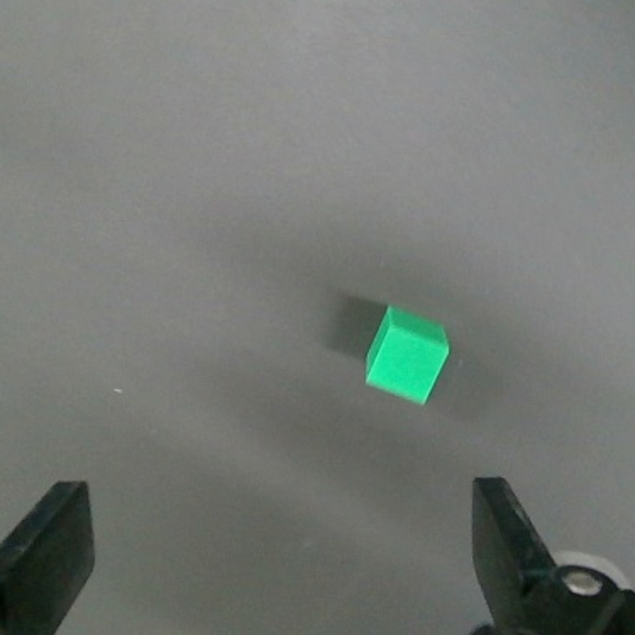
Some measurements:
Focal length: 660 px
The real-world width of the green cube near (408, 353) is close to 3.9 centimeters.
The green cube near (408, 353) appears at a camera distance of 35.9 centimeters.
